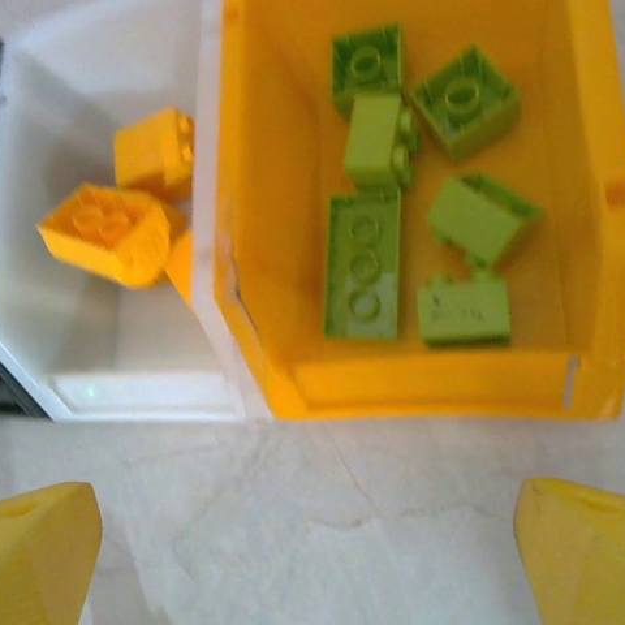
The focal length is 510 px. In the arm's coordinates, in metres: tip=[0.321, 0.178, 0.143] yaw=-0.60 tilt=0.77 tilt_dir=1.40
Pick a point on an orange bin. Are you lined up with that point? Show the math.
Orange bin: at (435, 384)
Spot straight below the gripper: (424, 465)
Offset right in the image ≈ 0.012 m
Offset up in the image ≈ 0.029 m
Image right, in the arm's axes = (cos(yaw), sin(yaw)) = (cos(-0.60), sin(-0.60)) = (0.825, -0.565)
Image up, in the arm's axes = (-sin(yaw), cos(yaw)) = (0.565, 0.825)
Move = offset right · image right + offset up · image up = 0.012 · (0.825, -0.565) + 0.029 · (0.565, 0.825) = (0.026, 0.017) m
Target = tip + move = (0.321, 0.178) + (0.026, 0.017) = (0.347, 0.195) m
Distance to move = √(0.026² + 0.017²) = 0.031 m
Lined up (within 0.02 m)? 0.031 ≥ 0.02, so no
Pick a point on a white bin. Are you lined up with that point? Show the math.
White bin: at (83, 343)
Spot straight below the gripper: (424, 465)
Offset right in the image ≈ -0.162 m
Offset up in the image ≈ 0.059 m
Image right, in the arm's axes = (cos(yaw), sin(yaw)) = (cos(-0.60), sin(-0.60)) = (0.825, -0.565)
Image up, in the arm's axes = (-sin(yaw), cos(yaw)) = (0.565, 0.825)
Move = offset right · image right + offset up · image up = -0.162 · (0.825, -0.565) + 0.059 · (0.565, 0.825) = (-0.100, 0.140) m
Target = tip + move = (0.321, 0.178) + (-0.100, 0.140) = (0.221, 0.318) m
Distance to move = √((-0.100)² + 0.140²) = 0.172 m
Lined up (within 0.02 m)? 0.172 ≥ 0.02, so no
